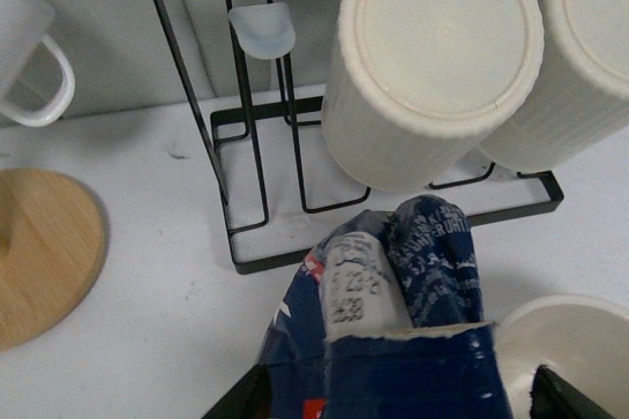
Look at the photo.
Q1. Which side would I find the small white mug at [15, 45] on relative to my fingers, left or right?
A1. left

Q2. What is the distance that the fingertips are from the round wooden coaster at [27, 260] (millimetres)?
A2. 262 millimetres

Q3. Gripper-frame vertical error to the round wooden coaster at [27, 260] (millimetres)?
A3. down 60 millimetres

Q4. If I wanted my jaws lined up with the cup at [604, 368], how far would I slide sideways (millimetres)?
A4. right 116 millimetres

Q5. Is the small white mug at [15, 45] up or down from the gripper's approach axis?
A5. up

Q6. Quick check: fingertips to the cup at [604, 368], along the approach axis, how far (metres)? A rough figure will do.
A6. 0.09 metres

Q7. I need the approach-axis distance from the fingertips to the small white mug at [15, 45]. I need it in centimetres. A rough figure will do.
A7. 13 centimetres

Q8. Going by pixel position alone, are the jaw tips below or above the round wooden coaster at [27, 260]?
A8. below

